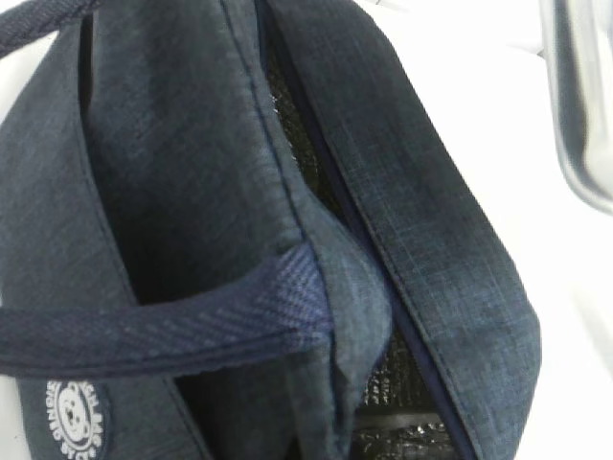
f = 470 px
[request] From this vantage point, how far off is pixel 1,399?
[reply] 0.223 metres
[request] Can you tell how far pixel 578,394 is from the camera?
[reply] 0.463 metres
[request] Distance between pixel 578,394 and pixel 1,399 please
[reply] 0.482 metres
